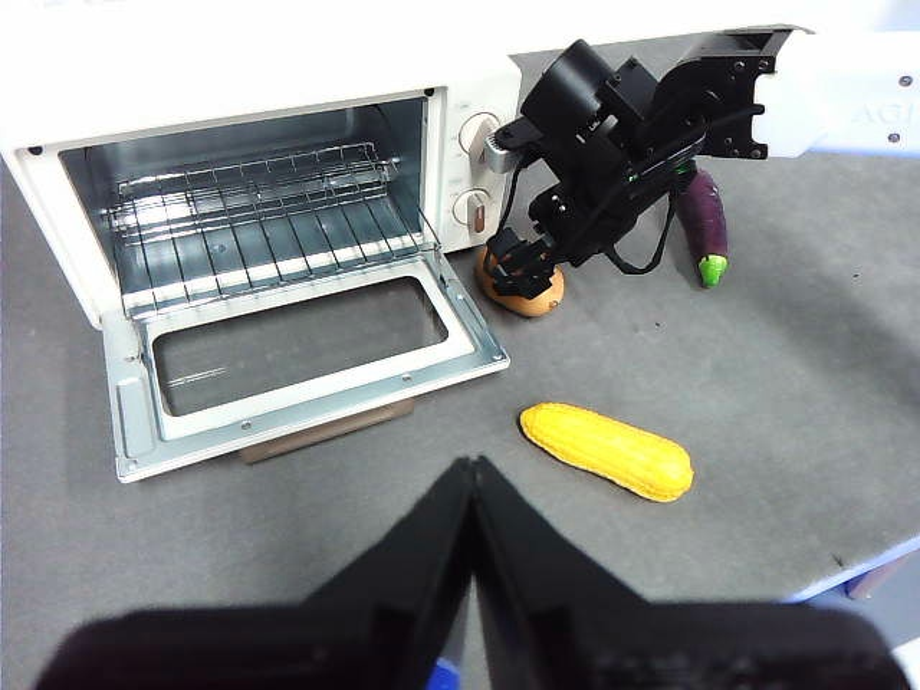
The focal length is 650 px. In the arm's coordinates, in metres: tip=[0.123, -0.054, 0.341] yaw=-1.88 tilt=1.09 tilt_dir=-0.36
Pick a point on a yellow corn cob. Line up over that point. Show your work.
Yellow corn cob: at (647, 463)
Where the gripper would land: below the image
Offset right in the image ~ 0.152 m
Offset up in the image ~ 0.195 m
Image right, in the arm's axes = (cos(yaw), sin(yaw)) = (cos(-1.88), sin(-1.88)) = (-0.304, -0.953)
Image up, in the arm's axes = (-sin(yaw), cos(yaw)) = (0.953, -0.304)
Move = offset right * image right + offset up * image up = 0.152 * (-0.304, -0.953) + 0.195 * (0.953, -0.304) = (0.140, -0.204) m
Target = tip + move = (0.123, -0.054) + (0.140, -0.204) = (0.263, -0.258) m
Length of the move = sqrt(0.140**2 + (-0.204)**2) = 0.247 m
Lined up before moving (within 0.02 m)? 0.247 >= 0.02, so no
